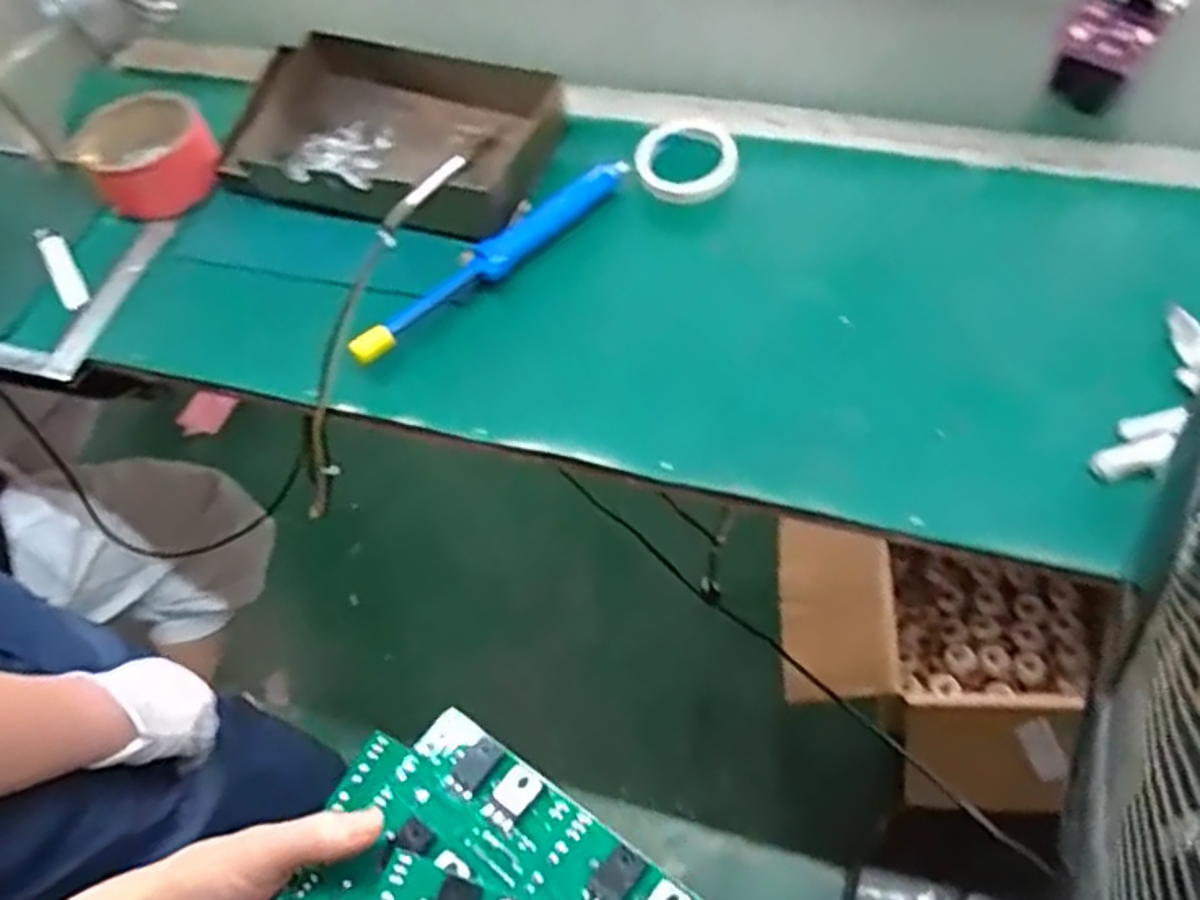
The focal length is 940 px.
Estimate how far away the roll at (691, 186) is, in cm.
89.0
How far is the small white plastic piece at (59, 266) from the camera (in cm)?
95.0
